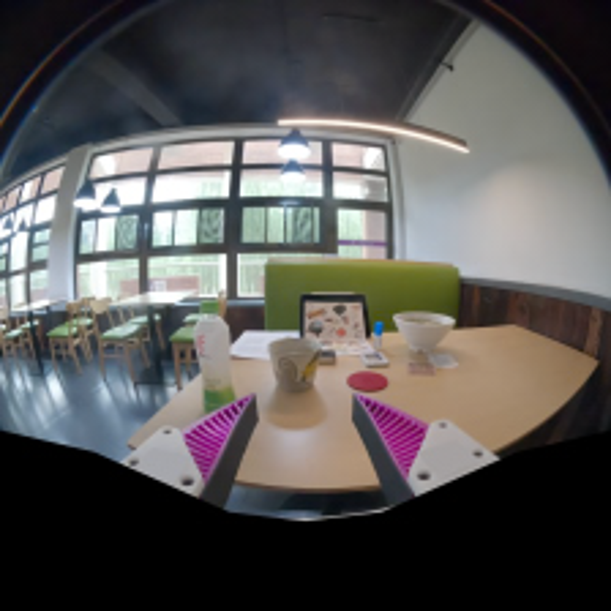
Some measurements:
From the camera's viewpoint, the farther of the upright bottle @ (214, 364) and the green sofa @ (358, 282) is the green sofa.
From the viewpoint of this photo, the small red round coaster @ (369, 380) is 19.4 inches away.
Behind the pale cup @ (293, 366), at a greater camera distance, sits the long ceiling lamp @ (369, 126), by 23.4 inches.
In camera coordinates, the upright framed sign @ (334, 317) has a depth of 34.1 inches.
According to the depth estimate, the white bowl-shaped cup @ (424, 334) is 23.7 inches from the camera.
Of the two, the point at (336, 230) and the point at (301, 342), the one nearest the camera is the point at (301, 342).
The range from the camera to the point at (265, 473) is 9.0 inches.
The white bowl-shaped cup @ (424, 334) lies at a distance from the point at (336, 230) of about 115.8 inches.
